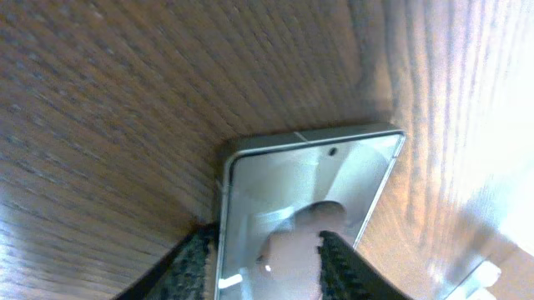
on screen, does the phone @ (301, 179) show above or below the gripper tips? above
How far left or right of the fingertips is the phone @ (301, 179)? 13 millimeters to the right
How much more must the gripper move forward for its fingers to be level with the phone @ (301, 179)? 15 millimeters
